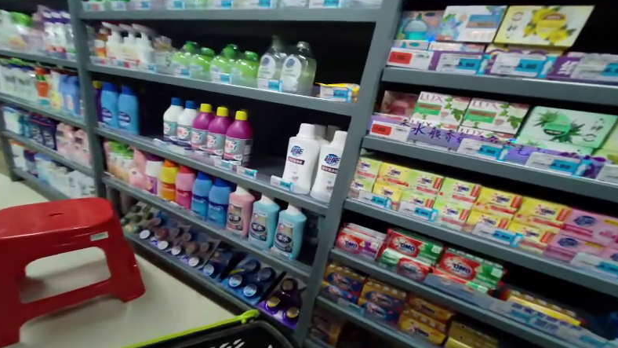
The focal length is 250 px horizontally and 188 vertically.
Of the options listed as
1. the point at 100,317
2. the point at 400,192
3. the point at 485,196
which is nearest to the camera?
the point at 485,196

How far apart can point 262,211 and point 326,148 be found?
0.351 m

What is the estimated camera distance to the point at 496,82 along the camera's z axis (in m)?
0.354

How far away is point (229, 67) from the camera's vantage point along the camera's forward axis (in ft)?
2.246

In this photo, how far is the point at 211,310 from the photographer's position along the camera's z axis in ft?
3.604

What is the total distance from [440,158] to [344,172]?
0.204 m

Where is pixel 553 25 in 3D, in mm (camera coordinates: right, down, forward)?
(347, -281, 285)

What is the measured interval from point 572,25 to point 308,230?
0.880 metres

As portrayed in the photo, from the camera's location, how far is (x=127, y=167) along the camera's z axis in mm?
1184

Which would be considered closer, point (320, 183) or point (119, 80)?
point (320, 183)

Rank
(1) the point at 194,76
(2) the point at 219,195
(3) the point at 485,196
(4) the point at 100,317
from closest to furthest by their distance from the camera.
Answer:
(3) the point at 485,196, (1) the point at 194,76, (2) the point at 219,195, (4) the point at 100,317

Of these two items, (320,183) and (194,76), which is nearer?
(320,183)

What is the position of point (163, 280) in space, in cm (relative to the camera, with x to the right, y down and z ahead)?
(-60.4, 60.3, 119.3)

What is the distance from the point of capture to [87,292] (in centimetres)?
107.7

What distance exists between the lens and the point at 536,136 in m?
0.346

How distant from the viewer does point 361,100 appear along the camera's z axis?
467 mm

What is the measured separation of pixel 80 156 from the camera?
140.1 cm

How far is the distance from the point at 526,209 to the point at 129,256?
1362mm

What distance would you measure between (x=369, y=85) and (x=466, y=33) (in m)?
0.188

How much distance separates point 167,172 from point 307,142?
2.166 ft

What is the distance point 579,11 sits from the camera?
26.6cm

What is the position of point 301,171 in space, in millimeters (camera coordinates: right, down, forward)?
(-15, -11, 648)

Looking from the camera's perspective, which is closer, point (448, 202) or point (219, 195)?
point (448, 202)
